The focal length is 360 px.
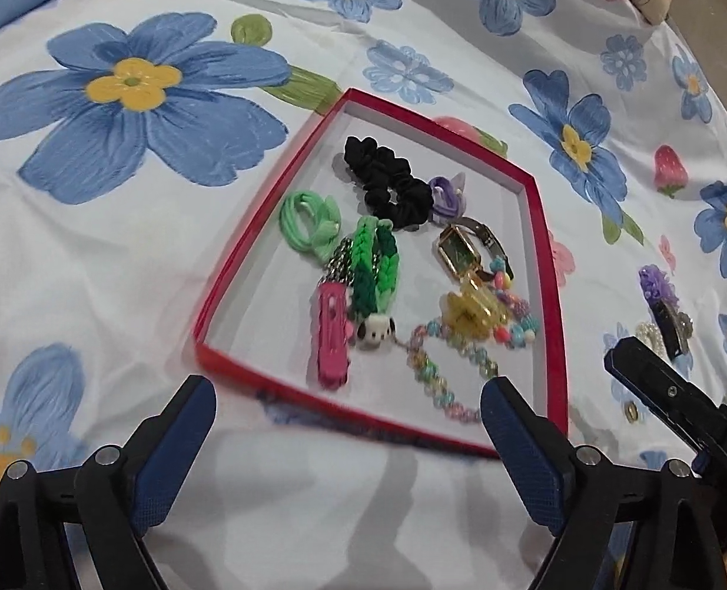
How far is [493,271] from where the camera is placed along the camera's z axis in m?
0.261

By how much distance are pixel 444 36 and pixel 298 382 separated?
48.7 centimetres

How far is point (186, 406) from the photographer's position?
8.6 cm

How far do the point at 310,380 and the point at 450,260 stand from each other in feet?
0.445

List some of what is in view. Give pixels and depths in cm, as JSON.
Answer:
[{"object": "bed sheet", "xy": [70, 259], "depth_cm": 14.2}, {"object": "purple hair clip", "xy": [654, 281], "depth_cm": 39.9}, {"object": "shallow red tray", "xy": [240, 259], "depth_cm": 18.2}]

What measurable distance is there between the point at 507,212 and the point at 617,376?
8.73 inches

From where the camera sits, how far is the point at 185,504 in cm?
9.3

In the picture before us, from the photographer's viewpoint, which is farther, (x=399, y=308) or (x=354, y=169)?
(x=354, y=169)

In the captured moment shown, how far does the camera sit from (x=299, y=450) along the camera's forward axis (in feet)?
0.414

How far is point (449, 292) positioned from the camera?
243 millimetres

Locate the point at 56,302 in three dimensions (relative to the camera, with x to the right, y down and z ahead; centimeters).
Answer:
(-14.6, 0.5, 12.8)

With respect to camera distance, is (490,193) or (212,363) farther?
(490,193)

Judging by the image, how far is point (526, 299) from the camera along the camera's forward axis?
0.272 metres

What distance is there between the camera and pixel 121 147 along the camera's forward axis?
19.0 centimetres

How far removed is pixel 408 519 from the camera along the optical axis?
128 mm

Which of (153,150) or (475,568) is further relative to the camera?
(153,150)

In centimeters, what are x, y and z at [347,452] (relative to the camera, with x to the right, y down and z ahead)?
(-0.6, 6.2, 13.4)

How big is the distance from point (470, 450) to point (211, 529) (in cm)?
12.3
